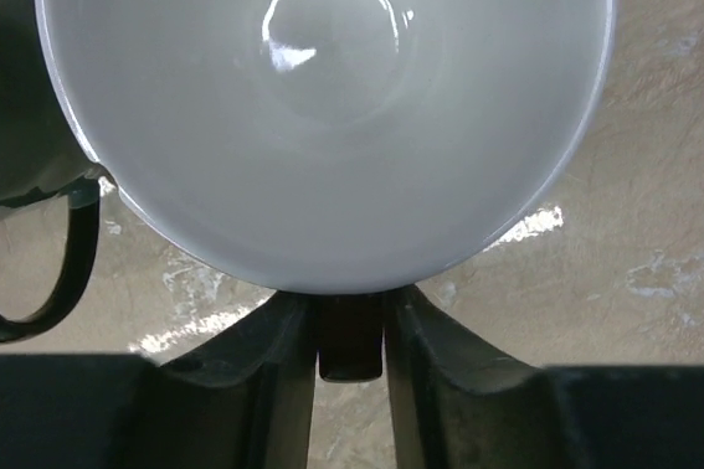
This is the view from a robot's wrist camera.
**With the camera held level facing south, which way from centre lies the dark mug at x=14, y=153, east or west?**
east

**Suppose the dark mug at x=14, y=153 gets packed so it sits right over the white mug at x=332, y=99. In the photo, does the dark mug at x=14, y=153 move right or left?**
right

